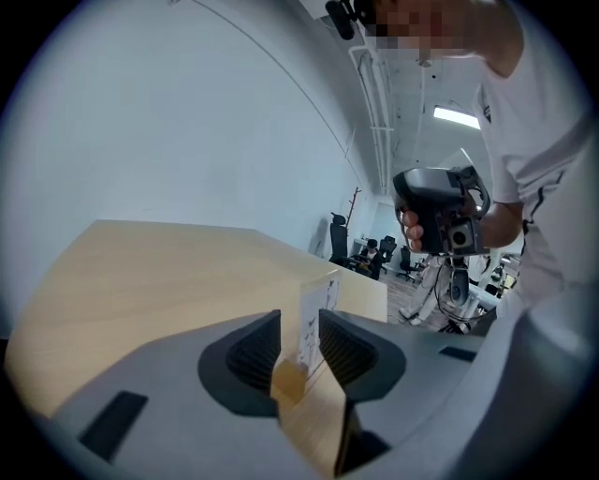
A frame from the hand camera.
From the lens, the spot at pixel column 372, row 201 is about 4.50 metres away.
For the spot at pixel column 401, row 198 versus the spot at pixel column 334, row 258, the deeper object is the spot at pixel column 334, row 258.
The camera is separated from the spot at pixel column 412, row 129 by 2.10 metres.
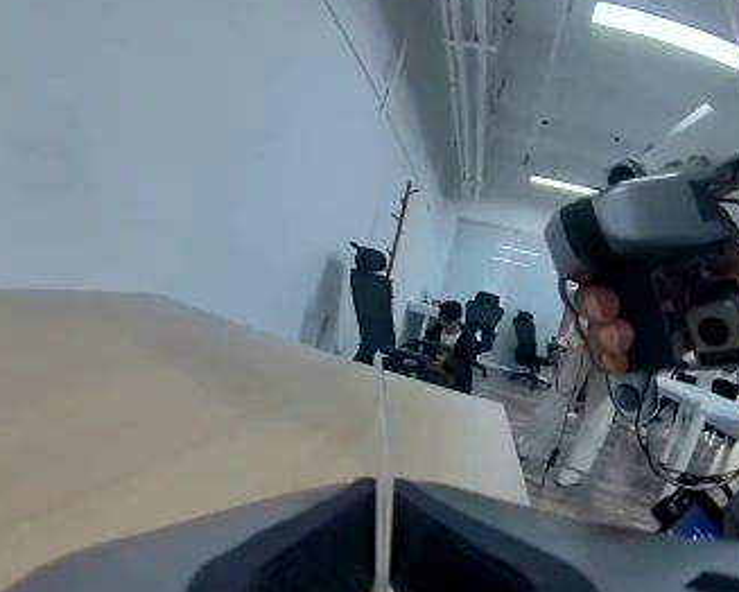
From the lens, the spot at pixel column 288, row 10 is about 1.07 metres away.
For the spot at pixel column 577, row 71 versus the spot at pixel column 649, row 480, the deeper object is the spot at pixel column 577, row 71.
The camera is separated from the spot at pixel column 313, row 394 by 0.49 metres.
